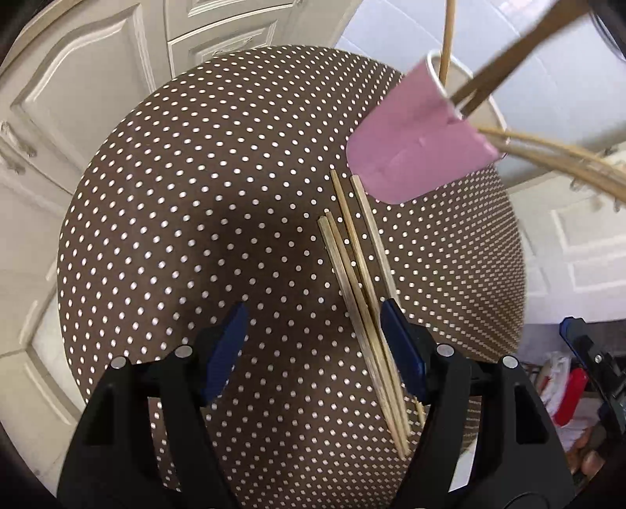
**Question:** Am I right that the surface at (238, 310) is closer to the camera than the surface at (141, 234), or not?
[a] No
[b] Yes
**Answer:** [b] Yes

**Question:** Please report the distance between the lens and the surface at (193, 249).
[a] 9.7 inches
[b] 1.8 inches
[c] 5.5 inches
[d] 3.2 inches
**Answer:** [c] 5.5 inches

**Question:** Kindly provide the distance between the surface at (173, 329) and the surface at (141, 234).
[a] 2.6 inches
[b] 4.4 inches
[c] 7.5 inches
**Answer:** [a] 2.6 inches

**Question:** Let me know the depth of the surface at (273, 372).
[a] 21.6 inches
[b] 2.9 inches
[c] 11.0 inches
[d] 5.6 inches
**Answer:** [d] 5.6 inches

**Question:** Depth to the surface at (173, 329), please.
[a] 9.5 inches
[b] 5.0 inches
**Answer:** [b] 5.0 inches

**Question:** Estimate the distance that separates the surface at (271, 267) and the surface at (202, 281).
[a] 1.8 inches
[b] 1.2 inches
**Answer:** [a] 1.8 inches

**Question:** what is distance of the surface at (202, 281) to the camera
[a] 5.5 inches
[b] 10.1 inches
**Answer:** [a] 5.5 inches

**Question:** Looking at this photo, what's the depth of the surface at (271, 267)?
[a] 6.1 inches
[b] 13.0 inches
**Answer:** [a] 6.1 inches

